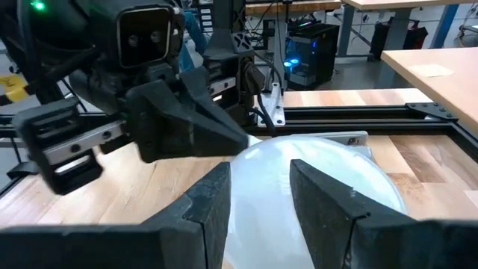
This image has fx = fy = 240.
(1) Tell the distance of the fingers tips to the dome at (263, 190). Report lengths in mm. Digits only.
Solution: 20
